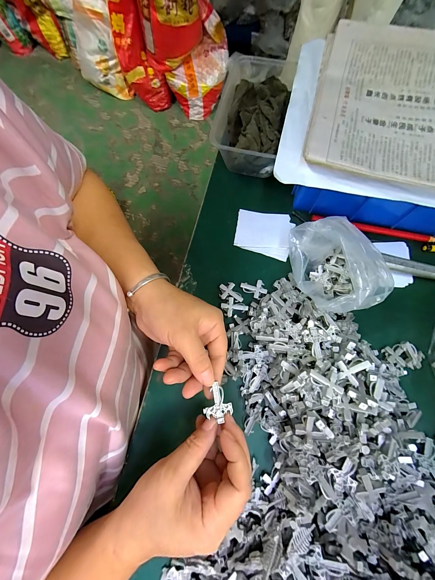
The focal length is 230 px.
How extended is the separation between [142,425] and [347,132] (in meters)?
0.388

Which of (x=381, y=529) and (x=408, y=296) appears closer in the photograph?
(x=381, y=529)

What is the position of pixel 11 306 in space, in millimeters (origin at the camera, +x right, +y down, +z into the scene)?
(-115, 9, 129)

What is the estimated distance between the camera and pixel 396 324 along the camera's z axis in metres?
0.294

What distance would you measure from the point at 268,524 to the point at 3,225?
328mm

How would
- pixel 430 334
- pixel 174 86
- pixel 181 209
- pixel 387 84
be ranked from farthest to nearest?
pixel 174 86
pixel 181 209
pixel 430 334
pixel 387 84

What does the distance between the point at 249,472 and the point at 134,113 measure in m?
1.836

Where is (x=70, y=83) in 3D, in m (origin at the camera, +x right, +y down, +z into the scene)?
(-1.015, -1.426, 1.598)

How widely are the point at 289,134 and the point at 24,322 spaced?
0.294m

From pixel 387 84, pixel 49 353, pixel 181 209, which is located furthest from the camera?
pixel 181 209

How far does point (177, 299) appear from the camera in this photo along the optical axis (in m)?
0.217

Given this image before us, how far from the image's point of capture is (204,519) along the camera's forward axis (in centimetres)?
16.4

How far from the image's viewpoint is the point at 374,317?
29.4 cm

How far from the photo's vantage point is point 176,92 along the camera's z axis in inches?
50.28

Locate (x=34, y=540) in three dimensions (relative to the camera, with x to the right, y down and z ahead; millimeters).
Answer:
(-117, 160, 148)

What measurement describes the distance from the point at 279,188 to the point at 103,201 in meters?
0.234

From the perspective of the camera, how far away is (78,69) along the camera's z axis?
1.561 m

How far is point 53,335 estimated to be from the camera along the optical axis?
0.154 metres

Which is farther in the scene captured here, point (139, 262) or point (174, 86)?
point (174, 86)

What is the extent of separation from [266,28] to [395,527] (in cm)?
186.4

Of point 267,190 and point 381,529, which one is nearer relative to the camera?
point 381,529

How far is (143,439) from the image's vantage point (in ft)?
0.867

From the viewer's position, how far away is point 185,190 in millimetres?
1201
